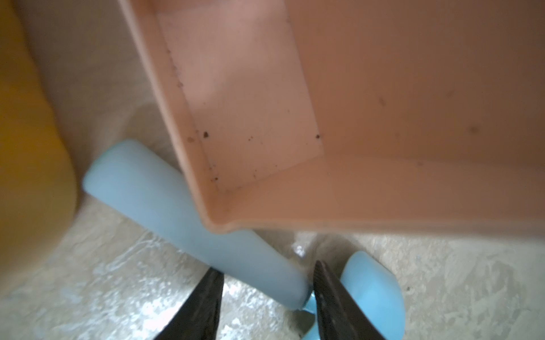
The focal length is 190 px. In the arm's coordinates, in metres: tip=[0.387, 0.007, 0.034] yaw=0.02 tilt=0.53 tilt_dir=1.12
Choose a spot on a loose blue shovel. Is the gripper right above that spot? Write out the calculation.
Loose blue shovel: pixel (176, 211)
Where the gripper would land: (270, 277)
Offset right in the image ≈ -0.041 m
Offset up in the image ≈ 0.034 m
Image right, in the arm's axes = (cos(yaw), sin(yaw)) = (cos(0.02), sin(0.02)) = (1.000, 0.020)
Image up, in the arm's axes = (-sin(yaw), cos(yaw)) = (-0.020, 1.000)
Move = offset right × image right + offset up × image up = -0.041 × (1.000, 0.020) + 0.034 × (-0.020, 1.000) = (-0.042, 0.033) m
Target = tip + move = (0.387, 0.007) + (-0.042, 0.033) = (0.345, 0.040) m
Length of the move = √((-0.042)² + 0.033²) = 0.053 m
Lined up (within 0.02 m)? 0.053 ≥ 0.02, so no
